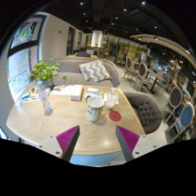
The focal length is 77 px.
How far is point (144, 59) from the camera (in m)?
5.188
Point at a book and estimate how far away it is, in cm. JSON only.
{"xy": [72, 92], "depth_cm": 56.5}
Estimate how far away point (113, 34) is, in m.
4.117
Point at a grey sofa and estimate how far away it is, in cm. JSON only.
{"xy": [70, 71], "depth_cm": 149.2}
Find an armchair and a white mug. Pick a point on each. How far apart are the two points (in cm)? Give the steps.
Armchair: pixel (147, 109), depth ≈ 81.7 cm
White mug: pixel (95, 107), depth ≈ 37.2 cm
Difference in the image plane ≈ 64.7 cm
Depth difference = 81.7 - 37.2 = 44.5 cm
Straight-line distance = √(difference in the image plane² + depth difference²) = √(64.7² + 44.5²) = 78.5 cm
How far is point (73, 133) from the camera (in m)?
0.110
